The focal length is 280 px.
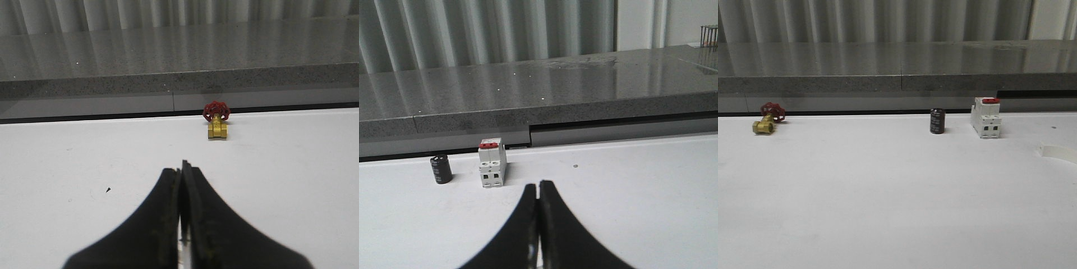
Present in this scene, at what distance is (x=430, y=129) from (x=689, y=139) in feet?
1.73

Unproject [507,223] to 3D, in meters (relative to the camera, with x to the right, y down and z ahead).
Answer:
(-0.009, 0.028, 0.082)

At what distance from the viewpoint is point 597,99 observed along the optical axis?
22.03 inches

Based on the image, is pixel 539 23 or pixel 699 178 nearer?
pixel 699 178

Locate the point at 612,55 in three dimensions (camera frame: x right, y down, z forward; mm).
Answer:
(281, -269, 1026)

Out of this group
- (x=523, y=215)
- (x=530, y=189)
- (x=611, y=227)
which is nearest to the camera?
(x=523, y=215)

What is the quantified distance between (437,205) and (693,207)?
14.97 inches

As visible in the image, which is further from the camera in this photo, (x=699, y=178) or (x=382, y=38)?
(x=382, y=38)

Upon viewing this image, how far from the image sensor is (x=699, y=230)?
1.142 feet

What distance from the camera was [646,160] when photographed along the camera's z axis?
1.667 feet

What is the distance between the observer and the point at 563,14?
1.03 meters

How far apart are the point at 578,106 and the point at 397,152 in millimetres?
400

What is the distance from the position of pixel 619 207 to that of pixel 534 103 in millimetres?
269

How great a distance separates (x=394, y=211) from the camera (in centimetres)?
43.8

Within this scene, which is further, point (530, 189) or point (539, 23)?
point (539, 23)

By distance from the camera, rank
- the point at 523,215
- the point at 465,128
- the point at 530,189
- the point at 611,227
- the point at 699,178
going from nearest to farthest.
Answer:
the point at 523,215 → the point at 530,189 → the point at 611,227 → the point at 699,178 → the point at 465,128

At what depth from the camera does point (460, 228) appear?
39.1 centimetres

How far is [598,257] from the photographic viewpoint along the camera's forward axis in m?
0.06

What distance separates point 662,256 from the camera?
0.32 meters

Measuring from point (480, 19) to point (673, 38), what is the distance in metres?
0.74

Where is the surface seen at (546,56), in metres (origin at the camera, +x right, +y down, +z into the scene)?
(0.036, -0.276, 1.062)

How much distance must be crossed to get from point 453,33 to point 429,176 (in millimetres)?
682

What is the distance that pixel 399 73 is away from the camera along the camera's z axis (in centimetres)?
103.6
